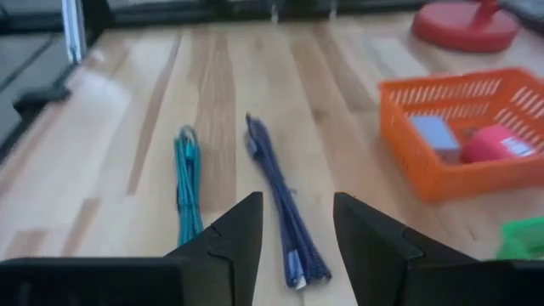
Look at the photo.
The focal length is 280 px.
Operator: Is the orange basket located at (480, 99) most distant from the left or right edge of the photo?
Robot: left
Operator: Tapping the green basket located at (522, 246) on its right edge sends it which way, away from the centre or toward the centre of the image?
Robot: toward the centre
